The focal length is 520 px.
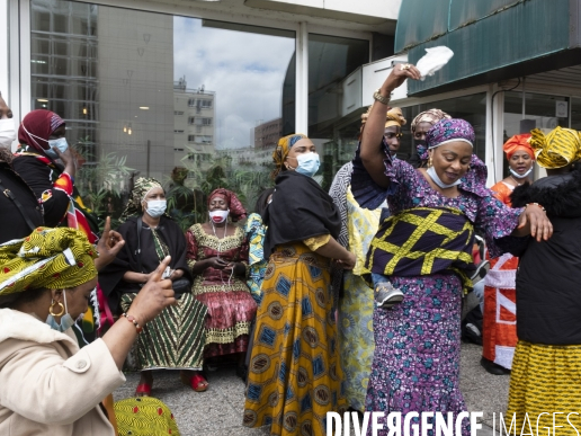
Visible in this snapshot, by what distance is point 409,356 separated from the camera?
2.54m

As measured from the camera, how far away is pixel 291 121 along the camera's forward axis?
6.79 m

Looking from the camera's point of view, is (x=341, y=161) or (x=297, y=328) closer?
(x=297, y=328)

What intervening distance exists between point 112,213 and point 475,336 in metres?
4.28

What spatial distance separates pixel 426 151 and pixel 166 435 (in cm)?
191

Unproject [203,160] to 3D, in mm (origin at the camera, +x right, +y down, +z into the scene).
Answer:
(-1052, -692, 6244)

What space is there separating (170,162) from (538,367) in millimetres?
4380

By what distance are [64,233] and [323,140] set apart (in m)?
5.51

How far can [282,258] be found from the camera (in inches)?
131

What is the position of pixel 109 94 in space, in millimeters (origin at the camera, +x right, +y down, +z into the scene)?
(-2049, -1404, 5859)

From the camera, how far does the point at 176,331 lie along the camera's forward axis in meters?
4.36

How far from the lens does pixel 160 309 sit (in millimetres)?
1716

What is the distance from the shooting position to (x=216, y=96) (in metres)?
6.37

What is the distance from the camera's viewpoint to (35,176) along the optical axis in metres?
3.08

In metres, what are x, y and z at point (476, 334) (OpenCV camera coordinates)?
(2.08, 1.30, 5.84)

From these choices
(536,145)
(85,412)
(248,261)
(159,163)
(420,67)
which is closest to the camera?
(85,412)

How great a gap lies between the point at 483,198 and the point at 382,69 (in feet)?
13.8

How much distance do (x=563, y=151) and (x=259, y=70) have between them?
419cm

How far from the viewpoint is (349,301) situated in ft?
12.7

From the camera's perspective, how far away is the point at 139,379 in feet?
15.3

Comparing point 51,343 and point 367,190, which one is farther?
point 367,190

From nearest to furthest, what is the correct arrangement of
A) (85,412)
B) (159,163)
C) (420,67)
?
1. (85,412)
2. (420,67)
3. (159,163)

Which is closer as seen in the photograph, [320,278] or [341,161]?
[320,278]
